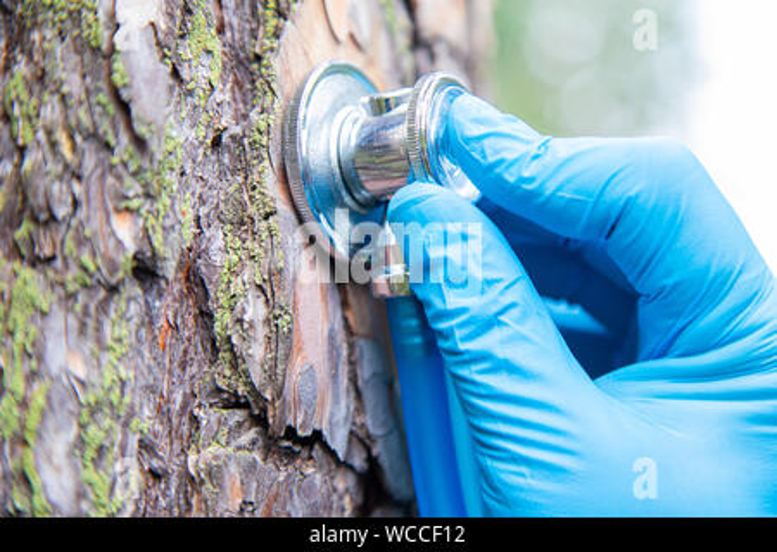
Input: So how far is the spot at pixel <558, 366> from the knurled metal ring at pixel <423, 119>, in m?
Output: That's roughly 0.064 meters.
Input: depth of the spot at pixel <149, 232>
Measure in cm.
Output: Looks like 12.4 centimeters.
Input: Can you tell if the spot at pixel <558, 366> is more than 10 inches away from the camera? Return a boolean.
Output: False
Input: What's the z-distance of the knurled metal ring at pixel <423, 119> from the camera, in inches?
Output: Roughly 5.9 inches from the viewpoint.
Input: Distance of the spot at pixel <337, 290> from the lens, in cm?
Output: Depth: 16.7 centimeters.
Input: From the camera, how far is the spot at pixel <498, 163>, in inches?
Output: I'd say 6.0 inches.
